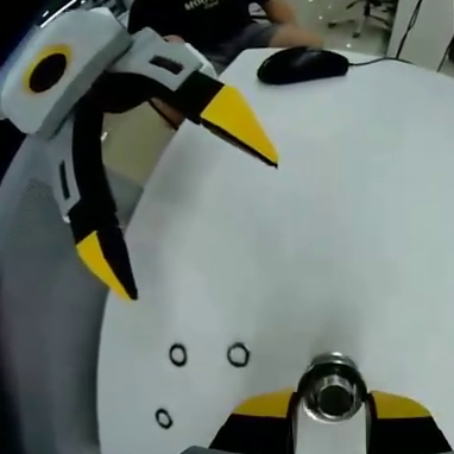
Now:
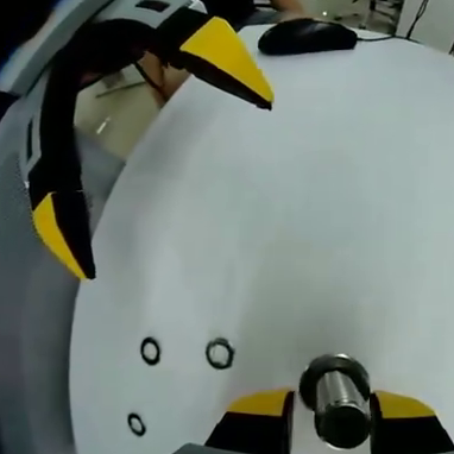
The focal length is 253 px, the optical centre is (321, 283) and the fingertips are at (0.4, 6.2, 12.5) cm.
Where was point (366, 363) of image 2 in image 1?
[361, 362]
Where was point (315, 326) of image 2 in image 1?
[319, 329]
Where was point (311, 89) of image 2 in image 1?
[310, 120]
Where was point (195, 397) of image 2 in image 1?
[217, 393]
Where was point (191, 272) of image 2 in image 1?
[212, 288]
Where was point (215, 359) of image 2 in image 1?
[235, 359]
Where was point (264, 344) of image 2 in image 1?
[275, 345]
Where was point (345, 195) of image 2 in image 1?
[341, 218]
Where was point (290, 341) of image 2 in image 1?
[298, 342]
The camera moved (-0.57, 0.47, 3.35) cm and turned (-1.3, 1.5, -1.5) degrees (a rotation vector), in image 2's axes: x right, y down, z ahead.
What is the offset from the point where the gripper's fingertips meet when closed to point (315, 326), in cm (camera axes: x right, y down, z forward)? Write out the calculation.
Match in image 1: (319, 329)
Lens distortion: small
Corrected for the turn = (319, 329) rotated by (1.3, -1.5, 1.5) degrees = (311, 323)
Disparity in x = 311 − 315 = -4 px, too small to triangulate
Depth by eye ≈ 14.1 cm
Right of the camera = (x − centre x) × depth ÷ focal length = (315 − 321) × 14.1 ÷ 253 = -0.3 cm
Down from the camera = (y − centre y) × depth ÷ focal length = (326 − 283) × 14.1 ÷ 253 = 2.4 cm
From the fingertips = (right, down, depth) − fingertips = (-0.3, 2.4, 14.1) − (0.4, 6.2, 12.5) = (-0.7, -3.8, 1.6) cm
Is that point where the fingertips would close? no
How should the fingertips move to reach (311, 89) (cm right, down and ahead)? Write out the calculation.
Match in image 1: (310, 120)
Lens distortion: too large to triangulate
Depth by eye ≈ 17.4 cm
Right of the camera ≈ -0.8 cm
Down from the camera ≈ -17.0 cm
From the fingertips = (right, down, depth) − fingertips = (-0.8, -17.0, 17.4) − (0.4, 6.2, 12.5) = (-1.2, -23.2, 4.9) cm
Is that point where the fingertips would close? no
